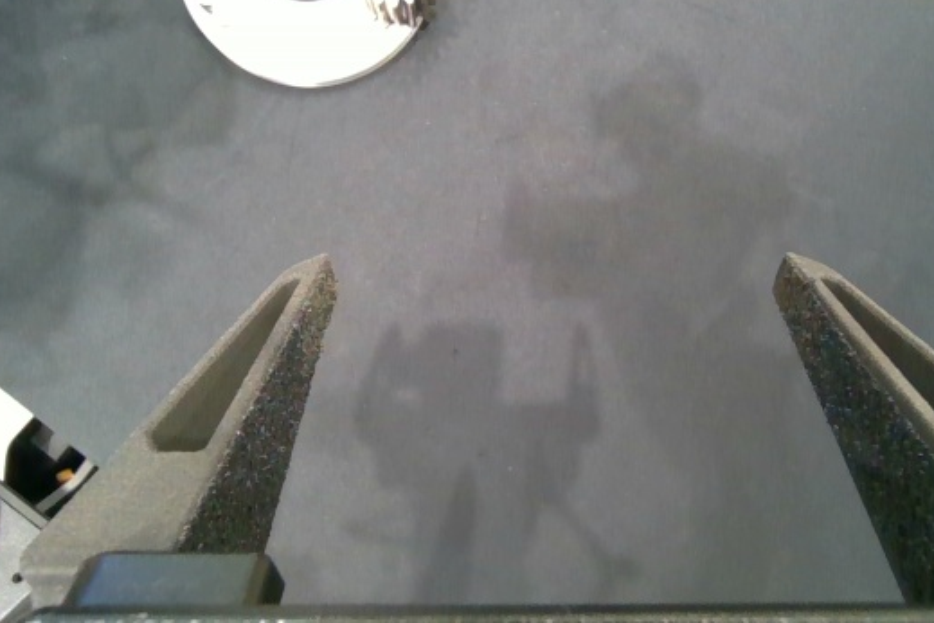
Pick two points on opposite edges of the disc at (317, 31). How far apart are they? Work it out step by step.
True size ≈ 11.5 cm
Endpoints: (200, 31), (418, 31)
Size in pixels = 418 - 200 = 218 px
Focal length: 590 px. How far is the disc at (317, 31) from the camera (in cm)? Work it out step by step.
Distance = focal length × true size / size in pixels = 590 × 11.5 / 218 = 31.1 cm
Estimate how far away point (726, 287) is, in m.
0.329
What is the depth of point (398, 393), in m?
0.317
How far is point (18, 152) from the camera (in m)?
0.310
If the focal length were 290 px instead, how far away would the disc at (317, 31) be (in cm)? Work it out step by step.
Distance = focal length × true size / size in pixels = 290 × 11.5 / 218 = 15.3 cm
